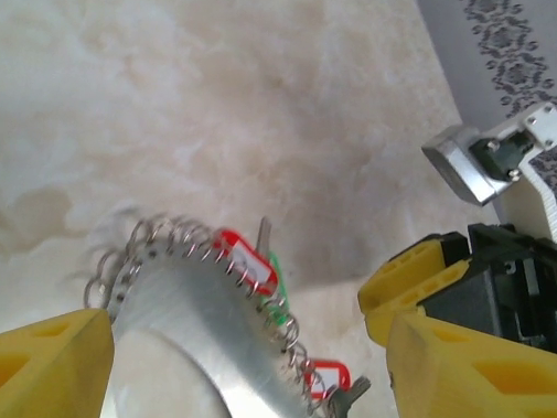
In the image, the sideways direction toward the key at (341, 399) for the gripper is right.
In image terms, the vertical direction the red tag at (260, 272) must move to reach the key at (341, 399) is down.
